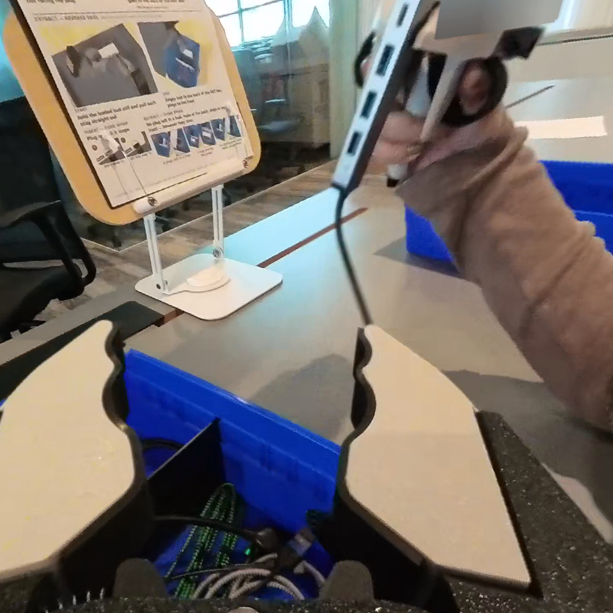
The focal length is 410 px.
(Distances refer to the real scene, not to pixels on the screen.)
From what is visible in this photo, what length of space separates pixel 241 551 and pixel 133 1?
63.7cm

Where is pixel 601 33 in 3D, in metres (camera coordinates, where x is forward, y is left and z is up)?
(3.595, -2.052, 1.917)

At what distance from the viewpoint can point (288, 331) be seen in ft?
1.763

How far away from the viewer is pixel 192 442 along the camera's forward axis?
272 millimetres

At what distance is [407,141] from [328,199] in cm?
72.3

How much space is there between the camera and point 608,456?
1.170 ft

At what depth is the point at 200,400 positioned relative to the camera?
0.987 ft

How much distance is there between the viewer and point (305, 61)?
13.885ft

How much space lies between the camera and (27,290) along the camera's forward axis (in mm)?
1223

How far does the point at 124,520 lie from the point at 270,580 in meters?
0.229

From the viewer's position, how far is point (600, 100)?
1364mm

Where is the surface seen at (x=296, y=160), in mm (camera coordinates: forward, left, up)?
(4435, 166, 1458)

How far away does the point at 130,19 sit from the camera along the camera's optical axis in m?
0.522

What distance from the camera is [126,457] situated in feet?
0.225

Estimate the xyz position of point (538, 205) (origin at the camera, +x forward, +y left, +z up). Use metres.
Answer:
(0.345, -0.165, 0.070)
